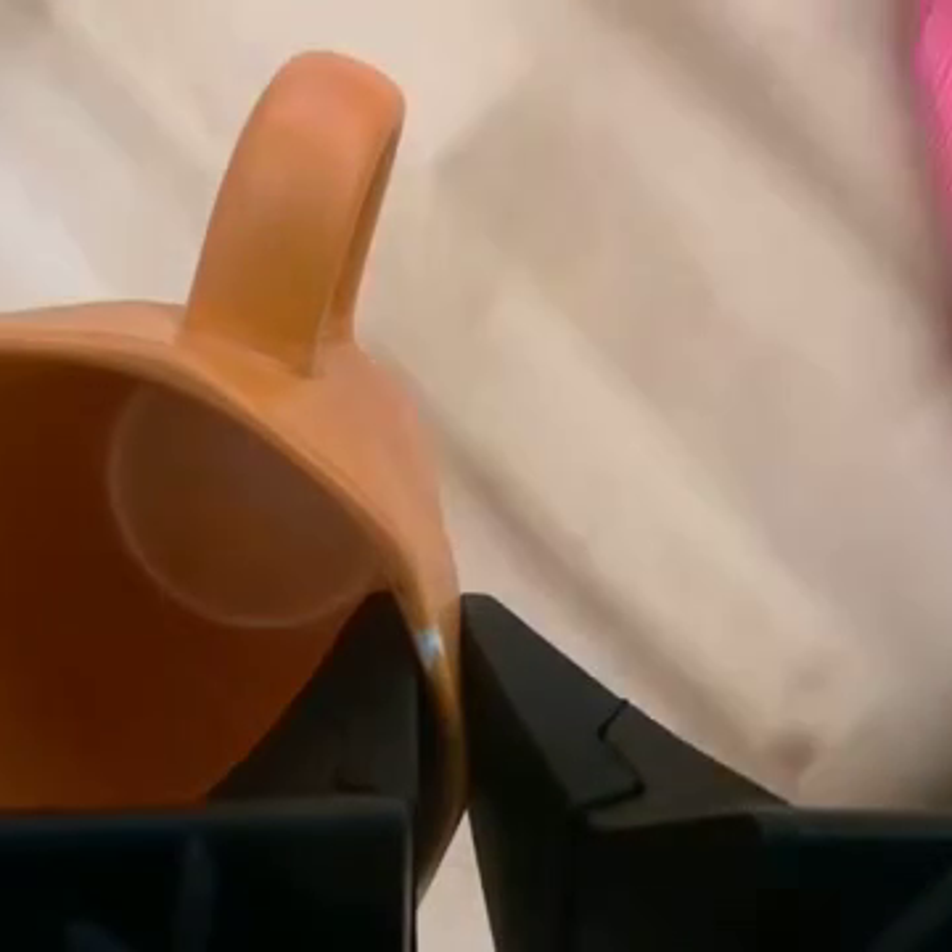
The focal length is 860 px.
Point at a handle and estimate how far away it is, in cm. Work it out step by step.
Position in the image: (289, 228)
Opposite edges: (260, 351), (339, 57)
Span in the image = √((339 − 260)² + (351 − 57)²) = 304 px
Actual span ≈ 3.6 cm
Depth = focal length × actual span / span in the image = 860 × 3.6 / 304 = 10.2 cm
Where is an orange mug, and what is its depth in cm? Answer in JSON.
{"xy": [54, 527], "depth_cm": 14.2}
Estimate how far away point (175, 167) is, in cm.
25.0
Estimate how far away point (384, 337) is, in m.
0.255
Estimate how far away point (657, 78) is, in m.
0.250
